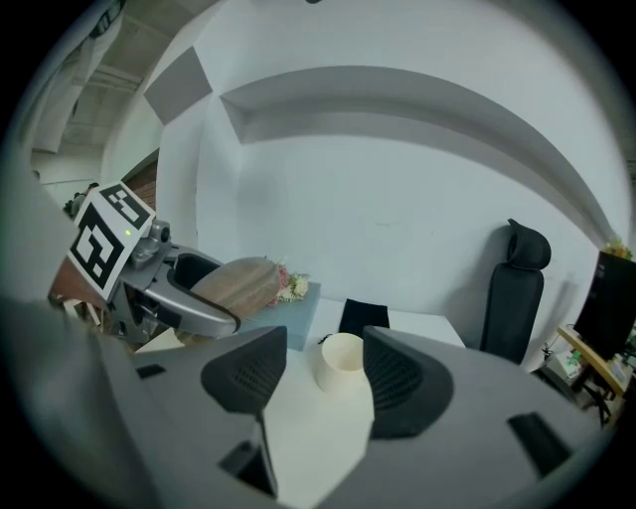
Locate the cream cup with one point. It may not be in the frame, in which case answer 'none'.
(341,361)
